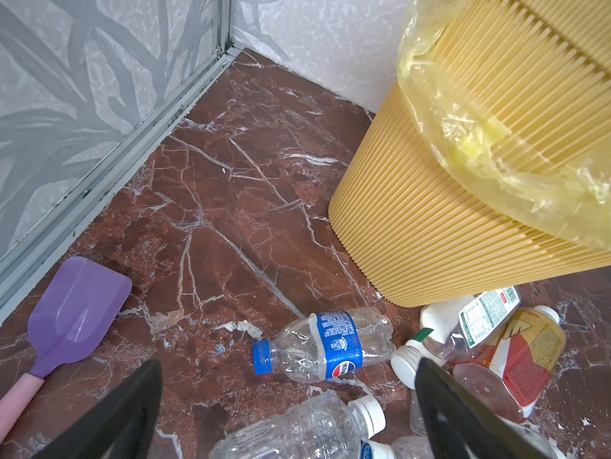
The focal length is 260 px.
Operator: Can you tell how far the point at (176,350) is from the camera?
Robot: Roughly 0.26 m.
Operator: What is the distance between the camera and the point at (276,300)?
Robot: It's about 0.32 m away.
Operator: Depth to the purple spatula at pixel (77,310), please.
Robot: The camera is 0.24 m from the purple spatula at pixel (77,310).
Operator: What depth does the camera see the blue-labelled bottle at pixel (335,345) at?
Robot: 0.27 m or so.
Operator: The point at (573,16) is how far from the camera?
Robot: The depth is 0.13 m.
